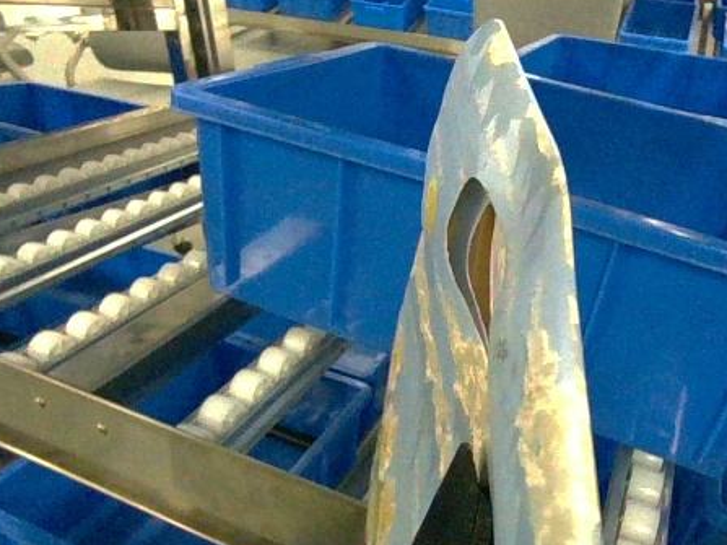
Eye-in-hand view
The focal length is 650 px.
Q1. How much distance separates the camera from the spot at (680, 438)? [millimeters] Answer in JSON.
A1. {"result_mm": 413}

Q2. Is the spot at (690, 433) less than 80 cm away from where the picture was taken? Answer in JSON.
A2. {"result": true}

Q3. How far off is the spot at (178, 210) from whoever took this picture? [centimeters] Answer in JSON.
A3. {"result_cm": 89.1}

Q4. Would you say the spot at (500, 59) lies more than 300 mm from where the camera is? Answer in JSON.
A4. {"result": false}

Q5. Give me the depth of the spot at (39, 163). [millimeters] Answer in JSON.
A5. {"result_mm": 954}

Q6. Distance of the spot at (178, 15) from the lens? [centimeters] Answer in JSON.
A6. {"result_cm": 108.9}

